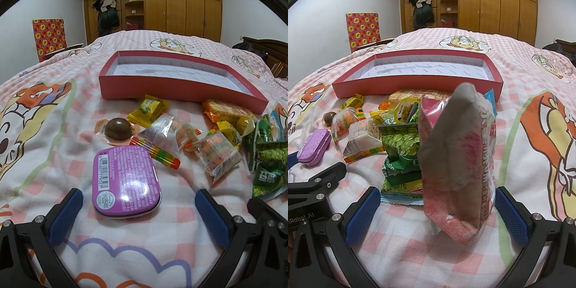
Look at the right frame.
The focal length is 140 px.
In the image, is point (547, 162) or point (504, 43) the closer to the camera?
point (547, 162)

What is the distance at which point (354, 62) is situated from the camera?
40.6 cm

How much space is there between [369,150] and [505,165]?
0.420 ft

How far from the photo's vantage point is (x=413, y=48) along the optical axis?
483mm

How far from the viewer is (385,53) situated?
0.915 feet

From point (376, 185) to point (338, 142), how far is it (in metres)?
0.083

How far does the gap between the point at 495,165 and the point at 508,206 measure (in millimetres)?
45

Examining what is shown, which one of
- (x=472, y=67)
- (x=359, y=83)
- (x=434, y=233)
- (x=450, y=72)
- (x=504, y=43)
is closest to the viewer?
(x=434, y=233)

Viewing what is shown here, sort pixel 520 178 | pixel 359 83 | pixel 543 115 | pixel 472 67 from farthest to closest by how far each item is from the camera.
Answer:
pixel 472 67, pixel 359 83, pixel 543 115, pixel 520 178

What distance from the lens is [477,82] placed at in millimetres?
153

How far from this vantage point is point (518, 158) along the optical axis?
11.0 cm

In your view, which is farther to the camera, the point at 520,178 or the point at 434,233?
the point at 520,178

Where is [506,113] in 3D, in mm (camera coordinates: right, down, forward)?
(95, -40, 152)

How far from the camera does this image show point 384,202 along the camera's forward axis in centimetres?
9.3

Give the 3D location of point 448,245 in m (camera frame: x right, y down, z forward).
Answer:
(0.009, 0.063, 0.068)

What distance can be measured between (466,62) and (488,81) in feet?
0.531

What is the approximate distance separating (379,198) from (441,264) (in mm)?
66

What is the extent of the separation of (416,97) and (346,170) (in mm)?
109

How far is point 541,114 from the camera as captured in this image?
0.472ft

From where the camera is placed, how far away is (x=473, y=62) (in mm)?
264

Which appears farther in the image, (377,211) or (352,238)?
(377,211)

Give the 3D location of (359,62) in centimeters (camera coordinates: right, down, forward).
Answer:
(-29.9, -33.7, 42.6)

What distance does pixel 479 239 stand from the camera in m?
0.069
